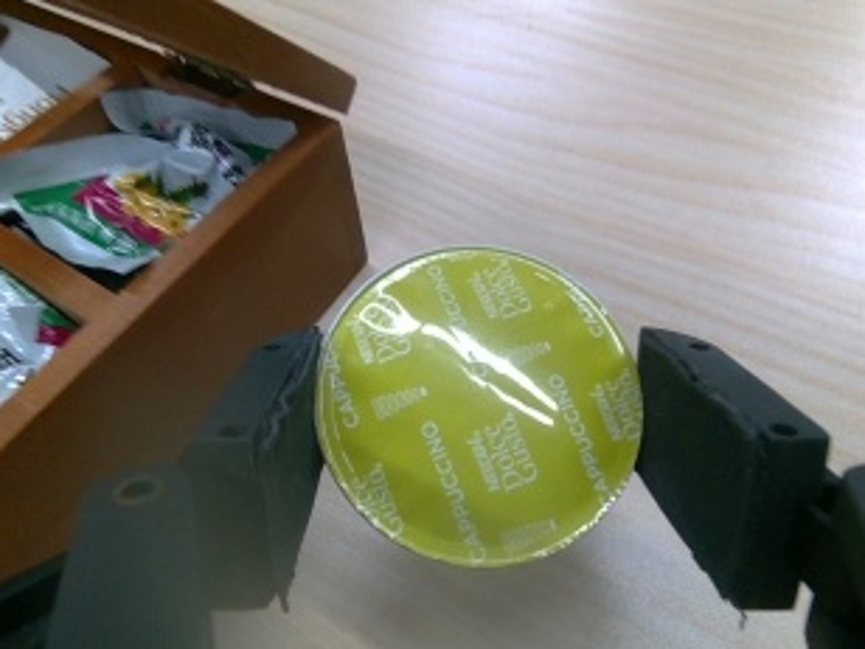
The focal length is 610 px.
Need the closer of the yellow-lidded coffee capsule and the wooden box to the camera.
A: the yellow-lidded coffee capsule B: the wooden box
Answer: A
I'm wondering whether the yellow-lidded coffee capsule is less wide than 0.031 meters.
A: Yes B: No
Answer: B
